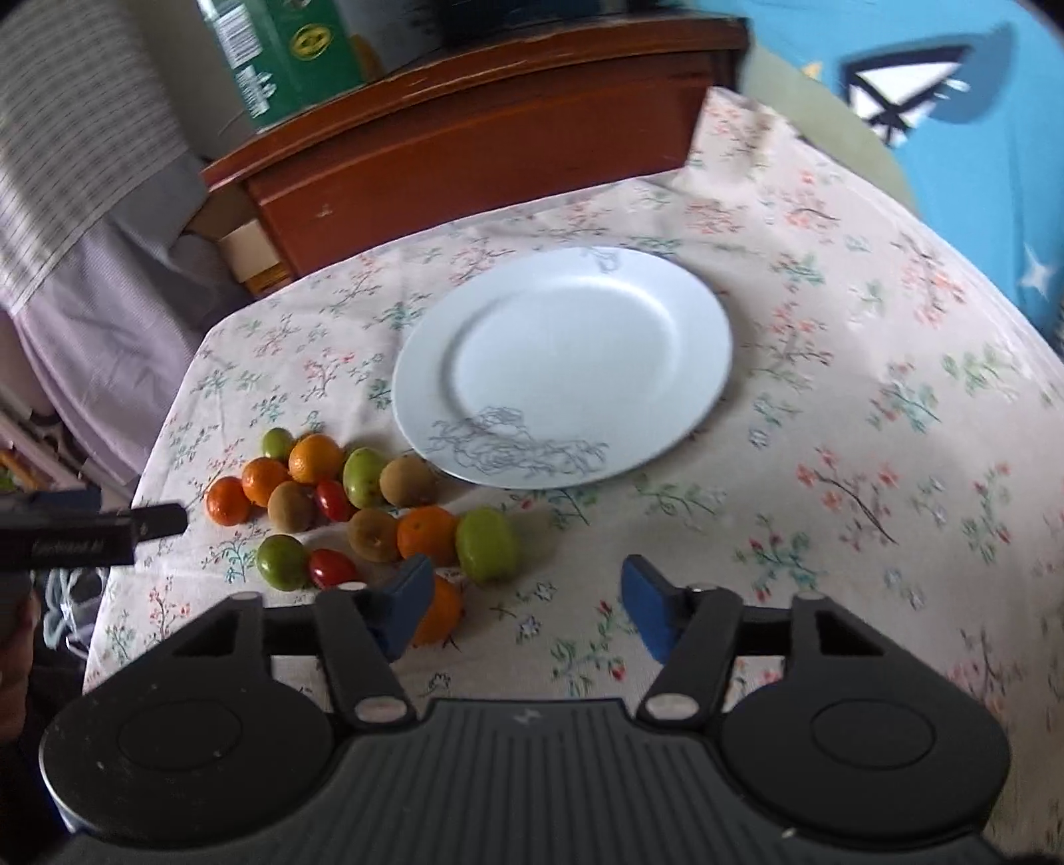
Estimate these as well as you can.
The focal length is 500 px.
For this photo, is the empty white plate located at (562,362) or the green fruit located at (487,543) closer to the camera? the green fruit
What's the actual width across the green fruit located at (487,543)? ~28 mm
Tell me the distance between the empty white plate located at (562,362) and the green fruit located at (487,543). ~128 mm
